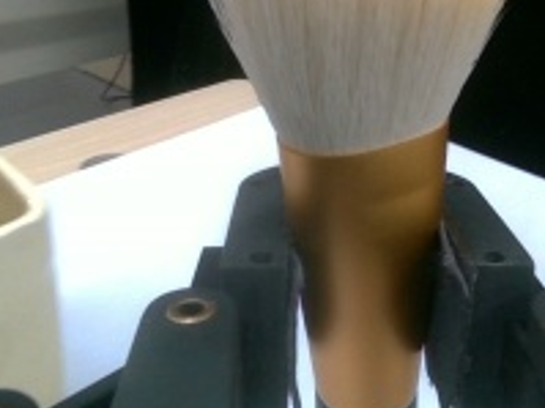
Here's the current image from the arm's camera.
In camera coordinates, the makeup brush at pixel (x=360, y=124) has a depth of 7.5 centimeters.
The spot at pixel (x=436, y=23) is at a depth of 7.0 centimeters.
From where the picture was taken, the spot at pixel (x=434, y=78) is about 7.4 centimeters away.
Straight-line distance, the spot at pixel (x=201, y=75) to the spot at pixel (x=335, y=220): 149.6 centimeters.
The camera's distance to the spot at pixel (x=113, y=99) comes out to 196.6 centimeters.
The estimated depth of the spot at pixel (x=201, y=75) from the camera is 152.8 centimeters.
